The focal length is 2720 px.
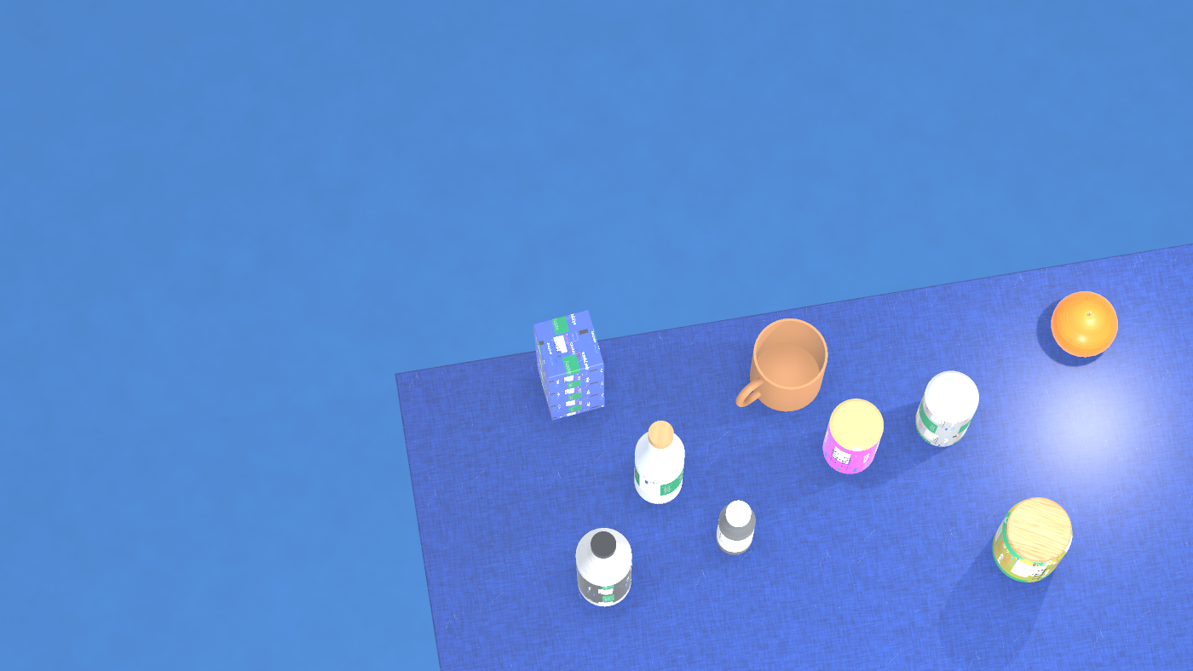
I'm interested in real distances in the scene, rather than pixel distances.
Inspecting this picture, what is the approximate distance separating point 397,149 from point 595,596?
1.392 m

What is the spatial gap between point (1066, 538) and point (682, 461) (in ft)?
1.538

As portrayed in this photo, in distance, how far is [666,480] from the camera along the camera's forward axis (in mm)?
3289

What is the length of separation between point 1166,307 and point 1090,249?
0.989 meters

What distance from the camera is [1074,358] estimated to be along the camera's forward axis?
11.317 ft

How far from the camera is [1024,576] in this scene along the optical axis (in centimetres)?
332.7

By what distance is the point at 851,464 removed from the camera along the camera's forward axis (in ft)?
11.016

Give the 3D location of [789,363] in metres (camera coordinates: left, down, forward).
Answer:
(-0.245, 0.035, 3.447)

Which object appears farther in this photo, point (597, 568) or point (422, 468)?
point (422, 468)

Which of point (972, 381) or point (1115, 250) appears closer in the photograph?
point (972, 381)

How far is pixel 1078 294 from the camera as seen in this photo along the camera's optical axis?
340.9 cm

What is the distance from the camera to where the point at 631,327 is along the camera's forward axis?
173.83 inches

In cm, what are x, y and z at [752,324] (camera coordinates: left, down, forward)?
(-19.8, -1.5, 346.6)

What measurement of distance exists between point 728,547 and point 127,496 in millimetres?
1349

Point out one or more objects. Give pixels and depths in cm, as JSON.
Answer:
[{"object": "can", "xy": [947, 408], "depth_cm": 330.5}, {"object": "bottle", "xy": [735, 528], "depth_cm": 327.2}]

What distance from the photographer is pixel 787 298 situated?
442.8 centimetres

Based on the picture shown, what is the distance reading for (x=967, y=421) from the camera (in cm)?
332.8

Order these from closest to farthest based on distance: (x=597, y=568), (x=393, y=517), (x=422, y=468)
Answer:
(x=597, y=568)
(x=422, y=468)
(x=393, y=517)
